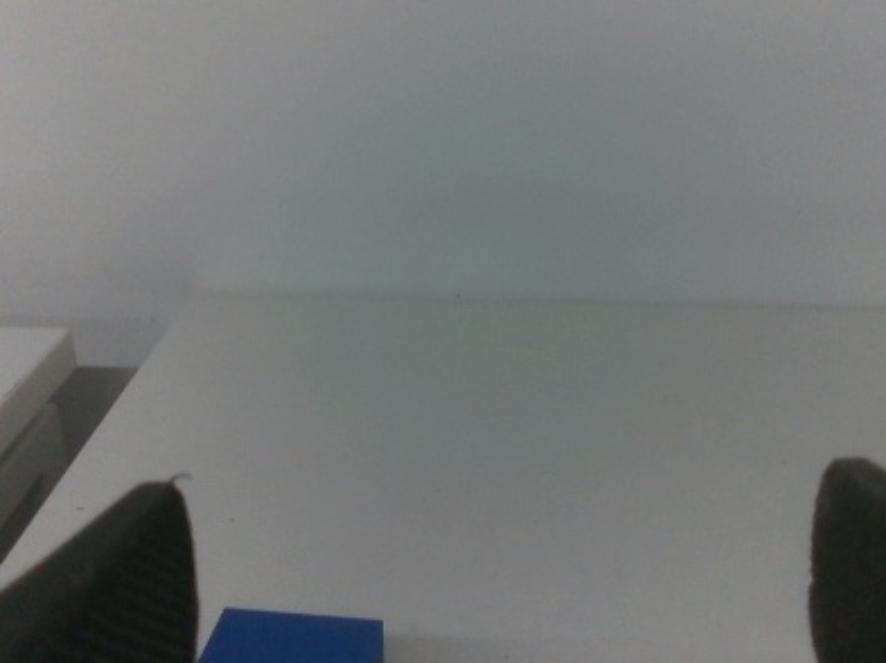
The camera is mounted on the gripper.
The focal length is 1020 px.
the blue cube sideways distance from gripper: Left by 6.3 centimeters.
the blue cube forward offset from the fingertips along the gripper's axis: 14.1 centimeters.
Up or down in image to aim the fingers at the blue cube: Down.
